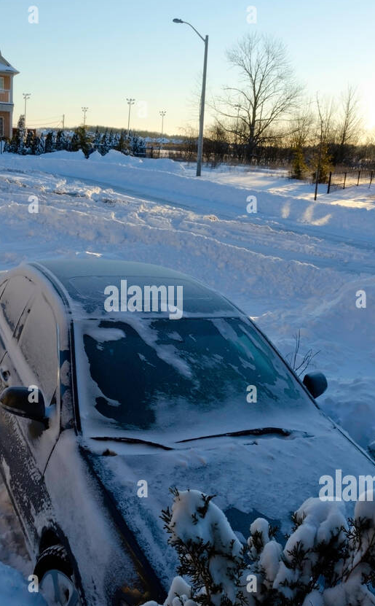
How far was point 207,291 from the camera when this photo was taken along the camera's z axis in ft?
16.8

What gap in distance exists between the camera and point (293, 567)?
1.96 metres

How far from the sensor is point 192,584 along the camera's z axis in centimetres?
215

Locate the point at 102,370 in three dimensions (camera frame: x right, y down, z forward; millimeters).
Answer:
(-495, 393, 3831)

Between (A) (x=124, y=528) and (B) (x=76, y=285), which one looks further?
(B) (x=76, y=285)

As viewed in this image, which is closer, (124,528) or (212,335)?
(124,528)

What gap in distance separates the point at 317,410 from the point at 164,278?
5.17ft

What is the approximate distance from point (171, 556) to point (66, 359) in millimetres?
1496

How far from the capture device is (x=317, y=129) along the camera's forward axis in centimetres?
5678

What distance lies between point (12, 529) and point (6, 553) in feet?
0.85

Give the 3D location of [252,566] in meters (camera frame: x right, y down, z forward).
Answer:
(0.20, 0.82, 2.07)

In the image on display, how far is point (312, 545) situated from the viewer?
1.94 meters

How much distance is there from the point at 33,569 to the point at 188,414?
1.17 metres

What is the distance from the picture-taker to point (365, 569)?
1.89m

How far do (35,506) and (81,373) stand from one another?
778mm

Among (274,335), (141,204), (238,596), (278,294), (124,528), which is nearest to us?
(238,596)

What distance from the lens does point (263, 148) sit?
187ft

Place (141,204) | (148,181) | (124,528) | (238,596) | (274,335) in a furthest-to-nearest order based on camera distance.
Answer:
(148,181) → (141,204) → (274,335) → (124,528) → (238,596)

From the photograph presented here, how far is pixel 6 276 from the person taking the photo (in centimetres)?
555

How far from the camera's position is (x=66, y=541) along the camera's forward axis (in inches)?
121

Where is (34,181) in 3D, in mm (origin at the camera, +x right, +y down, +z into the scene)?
(-6285, -4987, 27267)

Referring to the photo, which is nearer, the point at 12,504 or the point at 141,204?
the point at 12,504

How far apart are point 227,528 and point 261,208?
80.2 ft
